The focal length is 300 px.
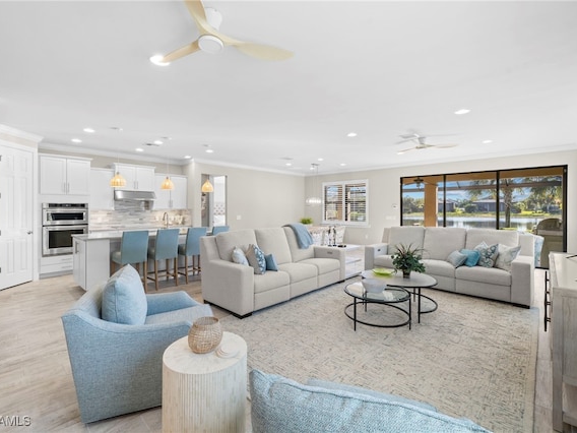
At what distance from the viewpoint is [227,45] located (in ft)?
7.24

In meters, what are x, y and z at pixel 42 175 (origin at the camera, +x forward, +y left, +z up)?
(5.36, 4.51, 0.75)

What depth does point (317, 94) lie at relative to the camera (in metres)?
3.30

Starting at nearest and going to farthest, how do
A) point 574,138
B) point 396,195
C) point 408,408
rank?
point 408,408 < point 574,138 < point 396,195

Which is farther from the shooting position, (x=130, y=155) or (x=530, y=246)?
(x=130, y=155)

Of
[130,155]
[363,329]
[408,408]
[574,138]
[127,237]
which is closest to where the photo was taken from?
[408,408]

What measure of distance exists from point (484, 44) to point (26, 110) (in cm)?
519

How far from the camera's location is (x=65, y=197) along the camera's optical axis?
5.66 m

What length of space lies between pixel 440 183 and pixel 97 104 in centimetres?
763

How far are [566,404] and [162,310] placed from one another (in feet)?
9.51

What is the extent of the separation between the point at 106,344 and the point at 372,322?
8.55 ft

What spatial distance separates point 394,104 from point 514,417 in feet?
10.3

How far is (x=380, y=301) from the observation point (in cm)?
300

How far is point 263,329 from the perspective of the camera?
314 centimetres

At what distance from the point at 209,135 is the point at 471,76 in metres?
3.87

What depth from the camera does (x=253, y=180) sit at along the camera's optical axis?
8.93 meters

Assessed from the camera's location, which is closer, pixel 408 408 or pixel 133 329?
pixel 408 408

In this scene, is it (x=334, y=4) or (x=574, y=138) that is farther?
(x=574, y=138)

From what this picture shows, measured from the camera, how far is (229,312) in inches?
143

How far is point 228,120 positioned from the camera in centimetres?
428

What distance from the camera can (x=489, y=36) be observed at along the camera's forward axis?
220cm

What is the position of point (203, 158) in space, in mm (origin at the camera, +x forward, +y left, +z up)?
(7293, 2104, 1447)

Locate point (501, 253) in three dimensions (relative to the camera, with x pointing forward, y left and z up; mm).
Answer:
(4269, -3043, -530)
